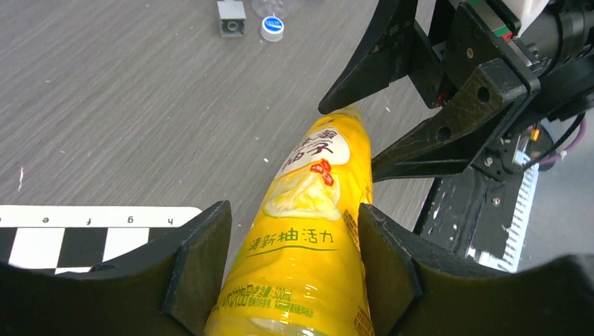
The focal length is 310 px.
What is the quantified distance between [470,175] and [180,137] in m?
0.37

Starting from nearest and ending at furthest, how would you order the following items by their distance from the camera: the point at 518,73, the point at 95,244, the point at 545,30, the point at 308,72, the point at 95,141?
the point at 518,73 < the point at 545,30 < the point at 95,244 < the point at 95,141 < the point at 308,72

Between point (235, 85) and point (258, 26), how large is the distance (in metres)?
0.11

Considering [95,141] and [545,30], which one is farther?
[95,141]

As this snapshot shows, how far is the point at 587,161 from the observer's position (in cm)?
46.9

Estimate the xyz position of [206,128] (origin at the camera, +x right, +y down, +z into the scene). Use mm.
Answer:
(-105, -45, 360)

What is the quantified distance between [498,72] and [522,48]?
0.83 inches

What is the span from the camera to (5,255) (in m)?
0.27

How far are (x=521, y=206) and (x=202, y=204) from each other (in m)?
0.41

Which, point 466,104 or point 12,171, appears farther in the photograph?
point 12,171

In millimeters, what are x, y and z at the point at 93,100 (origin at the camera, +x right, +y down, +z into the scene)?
(-225, -75, 344)

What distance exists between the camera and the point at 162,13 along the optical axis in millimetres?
407

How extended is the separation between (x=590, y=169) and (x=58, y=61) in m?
0.73

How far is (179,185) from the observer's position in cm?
33.0

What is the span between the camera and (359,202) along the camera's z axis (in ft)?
0.49

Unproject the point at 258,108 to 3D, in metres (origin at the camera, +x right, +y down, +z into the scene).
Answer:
(-0.048, -0.073, 0.385)

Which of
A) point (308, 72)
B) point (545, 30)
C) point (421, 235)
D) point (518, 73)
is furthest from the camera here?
point (308, 72)

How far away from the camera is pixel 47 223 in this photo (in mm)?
289

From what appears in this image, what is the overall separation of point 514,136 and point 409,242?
0.45 meters

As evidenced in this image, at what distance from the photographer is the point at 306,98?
406 mm

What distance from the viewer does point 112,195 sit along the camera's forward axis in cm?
31.2

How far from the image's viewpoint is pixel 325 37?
0.45 metres
